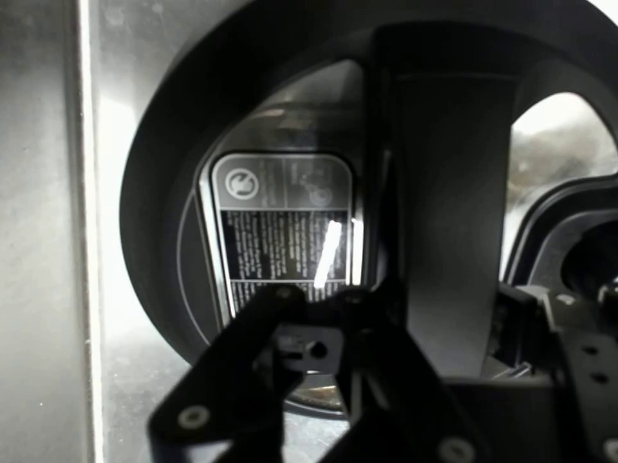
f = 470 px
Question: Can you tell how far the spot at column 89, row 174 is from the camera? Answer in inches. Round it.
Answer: 11in

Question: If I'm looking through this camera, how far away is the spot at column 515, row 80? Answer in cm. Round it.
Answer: 12cm

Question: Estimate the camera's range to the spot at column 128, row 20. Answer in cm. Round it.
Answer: 24cm

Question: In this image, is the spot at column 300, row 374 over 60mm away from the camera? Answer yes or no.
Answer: Yes

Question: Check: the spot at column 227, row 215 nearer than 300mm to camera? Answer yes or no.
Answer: Yes

